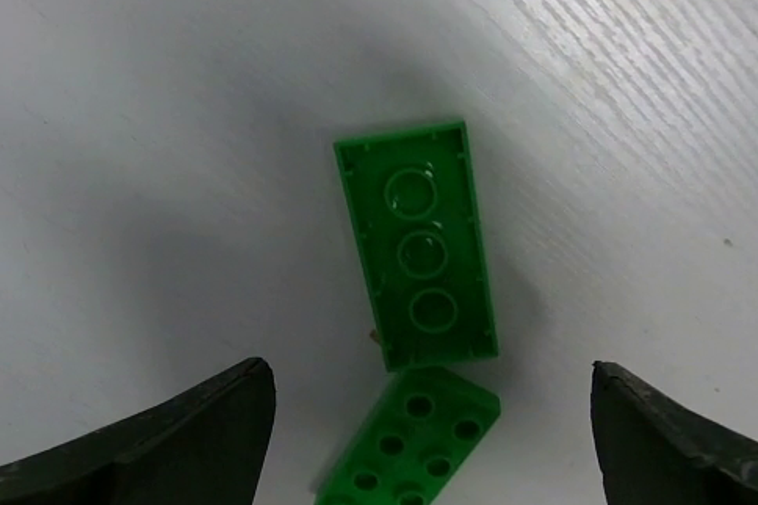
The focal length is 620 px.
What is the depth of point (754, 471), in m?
0.080
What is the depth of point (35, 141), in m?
0.155
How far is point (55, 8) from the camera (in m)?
0.142
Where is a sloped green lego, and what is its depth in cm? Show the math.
Pixel: (429, 417)
Edges: (365, 423), (445, 483)
Size in pixels = √((445 - 365)² + (483 - 423)²) = 100 px
Physical size ≈ 3.1 cm
Depth = focal length · physical size / size in pixels = 620 · 3.1 / 100 = 19.2 cm
